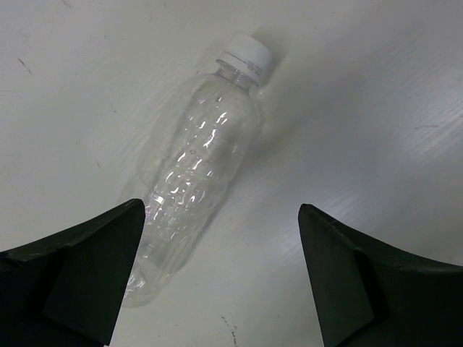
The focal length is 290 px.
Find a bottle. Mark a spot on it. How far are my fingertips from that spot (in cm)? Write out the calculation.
Where the fingertips would meet: at (219, 208), depth ≈ 14.9 cm
Bottle: at (189, 163), depth ≈ 23.4 cm
Ahead = object depth − fingertip depth = 23.4 − 14.9 = 8.5 cm
Right of the fingertips ≈ -2.9 cm
Down from the fingertips ≈ -2.7 cm
Straight-line distance = √(ahead² + right² + down²) = √(8.5² + (-2.9)² + (-2.7)²) = 9.4 cm
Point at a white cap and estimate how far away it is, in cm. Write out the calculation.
Location: (247, 54)
Edges: (228, 44), (268, 68)
Span in the image = √((268 − 228)² + (68 − 44)²) = 47 px
Physical span ≈ 2.9 cm
Distance from the camera = focal length × physical span ÷ span in the image = 290 × 2.9 ÷ 47 = 17.9 cm
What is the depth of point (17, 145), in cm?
25.7
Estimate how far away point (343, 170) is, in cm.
22.1
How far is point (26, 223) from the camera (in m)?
0.274
